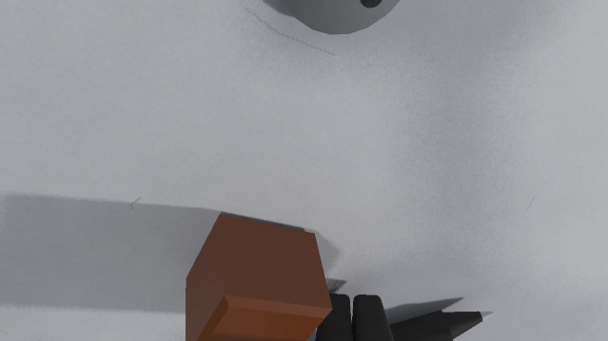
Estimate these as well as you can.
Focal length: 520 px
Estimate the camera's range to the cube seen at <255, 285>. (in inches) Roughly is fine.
Approximately 4 inches.
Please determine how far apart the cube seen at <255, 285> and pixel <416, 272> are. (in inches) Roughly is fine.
Close to 2 inches.
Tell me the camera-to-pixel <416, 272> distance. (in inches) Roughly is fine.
The depth is 6 inches.
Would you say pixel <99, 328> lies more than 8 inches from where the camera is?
no
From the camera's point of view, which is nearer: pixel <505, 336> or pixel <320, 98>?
I'd say pixel <320, 98>.
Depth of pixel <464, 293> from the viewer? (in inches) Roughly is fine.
It's about 6 inches away.
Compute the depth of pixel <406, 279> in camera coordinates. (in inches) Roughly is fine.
About 6 inches.
